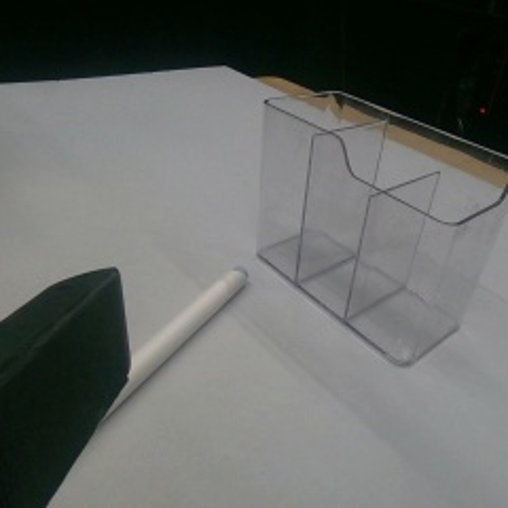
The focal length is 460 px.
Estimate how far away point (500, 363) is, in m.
0.25
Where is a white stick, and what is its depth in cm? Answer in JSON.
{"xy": [183, 327], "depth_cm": 22.9}
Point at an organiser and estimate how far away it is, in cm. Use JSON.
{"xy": [384, 195], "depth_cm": 20.4}
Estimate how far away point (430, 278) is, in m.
0.20
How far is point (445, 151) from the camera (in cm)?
24.2
